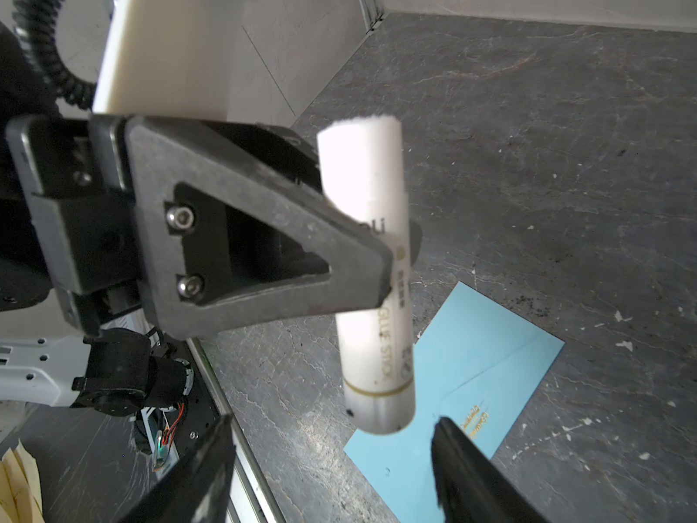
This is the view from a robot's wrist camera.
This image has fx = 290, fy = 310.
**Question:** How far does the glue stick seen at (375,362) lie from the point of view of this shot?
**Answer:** 3.5 inches.

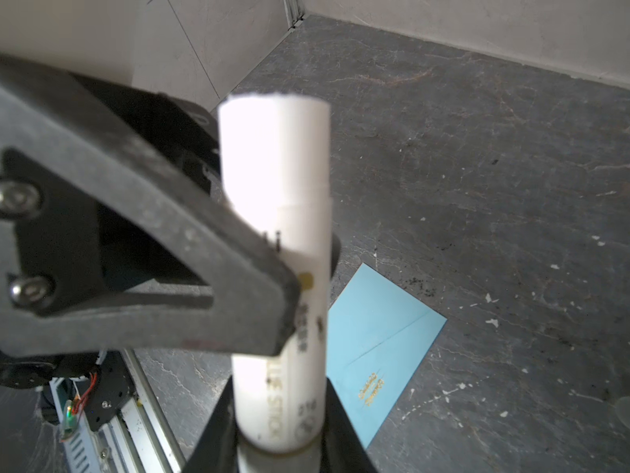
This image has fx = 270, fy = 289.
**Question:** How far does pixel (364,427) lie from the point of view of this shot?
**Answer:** 11.4 inches.

